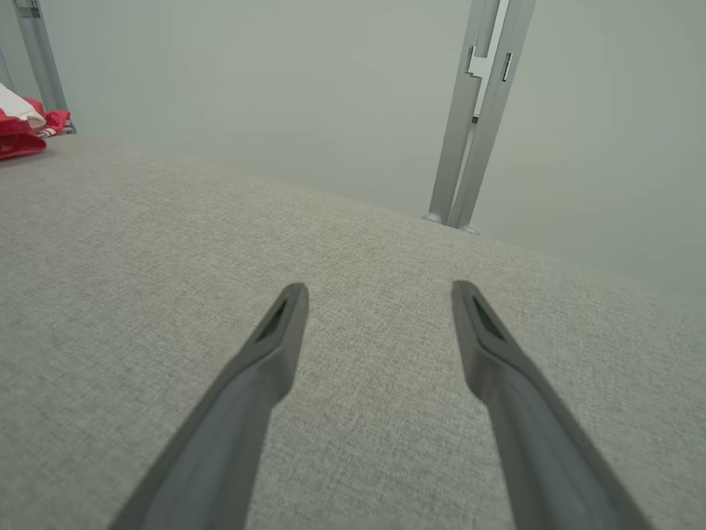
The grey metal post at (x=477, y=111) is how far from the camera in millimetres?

538 millimetres from the camera.

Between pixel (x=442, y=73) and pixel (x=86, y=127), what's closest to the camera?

Pixel (x=442, y=73) is closest.

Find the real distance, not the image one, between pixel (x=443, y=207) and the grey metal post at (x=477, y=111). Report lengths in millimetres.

Straight line: 164 millimetres.

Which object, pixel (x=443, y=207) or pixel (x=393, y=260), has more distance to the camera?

Farther: pixel (x=443, y=207)

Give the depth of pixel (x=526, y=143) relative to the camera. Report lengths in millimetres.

Maybe 522 millimetres.

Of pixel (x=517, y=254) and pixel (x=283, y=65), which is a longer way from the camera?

Pixel (x=283, y=65) is the farther one.

